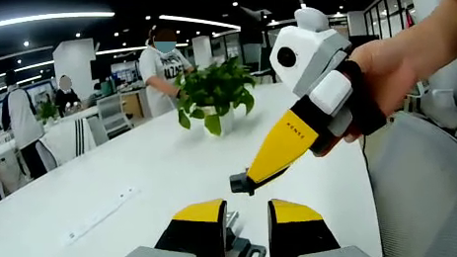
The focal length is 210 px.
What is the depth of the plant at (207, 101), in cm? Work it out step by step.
True span ≈ 28.2 cm
Edges: (177, 111), (247, 89)
Span in the image = √((247 - 177)² + (111 - 89)²) = 73 px
Depth = focal length × true span / span in the image = 210 × 28.2 / 73 = 81.1 cm
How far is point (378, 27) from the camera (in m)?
4.558
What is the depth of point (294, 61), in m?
0.210
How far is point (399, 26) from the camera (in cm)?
339.3
